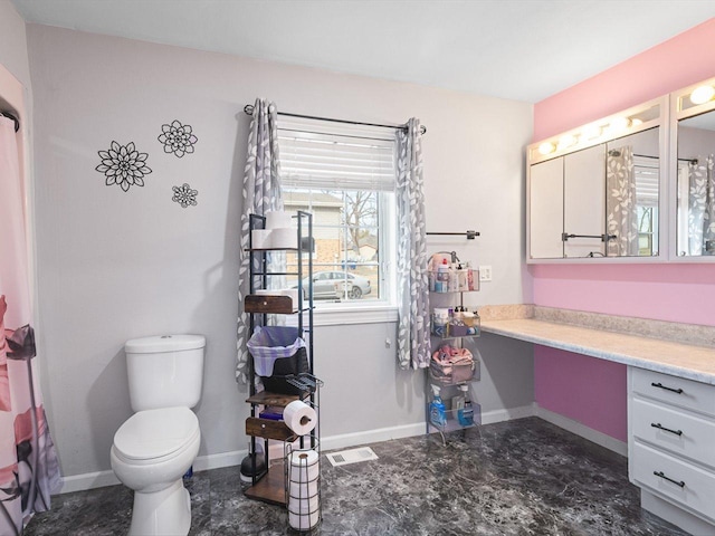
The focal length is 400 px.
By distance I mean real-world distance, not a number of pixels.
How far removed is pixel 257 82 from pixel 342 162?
2.28ft

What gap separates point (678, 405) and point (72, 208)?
3.04 meters

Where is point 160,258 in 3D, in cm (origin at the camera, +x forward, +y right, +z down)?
(226, -111, -5)

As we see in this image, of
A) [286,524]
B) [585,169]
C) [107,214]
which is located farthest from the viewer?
[585,169]

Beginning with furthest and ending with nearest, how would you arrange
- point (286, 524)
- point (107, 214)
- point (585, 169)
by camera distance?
point (585, 169) > point (107, 214) > point (286, 524)

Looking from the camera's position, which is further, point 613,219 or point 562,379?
point 562,379

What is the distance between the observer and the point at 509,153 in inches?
120

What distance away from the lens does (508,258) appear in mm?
3072

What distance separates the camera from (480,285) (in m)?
3.00

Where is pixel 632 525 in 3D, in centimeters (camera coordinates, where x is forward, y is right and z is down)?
(181, 124, 116)

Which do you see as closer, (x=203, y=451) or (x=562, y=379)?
(x=203, y=451)

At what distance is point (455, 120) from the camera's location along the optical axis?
9.45 feet

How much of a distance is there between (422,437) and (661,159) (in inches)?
86.7

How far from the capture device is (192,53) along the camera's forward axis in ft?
7.53

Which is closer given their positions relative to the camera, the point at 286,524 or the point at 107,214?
the point at 286,524

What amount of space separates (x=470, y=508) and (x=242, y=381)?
53.6 inches

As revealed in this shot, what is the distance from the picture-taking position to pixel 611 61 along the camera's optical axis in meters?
2.47

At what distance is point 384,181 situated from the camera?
107 inches

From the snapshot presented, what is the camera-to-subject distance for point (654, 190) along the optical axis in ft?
7.16

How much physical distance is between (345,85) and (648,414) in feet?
8.04

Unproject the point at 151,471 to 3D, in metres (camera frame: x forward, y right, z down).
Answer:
(1.57, -0.81, 0.80)

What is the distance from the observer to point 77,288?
213cm

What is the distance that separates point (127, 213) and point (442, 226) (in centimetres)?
198
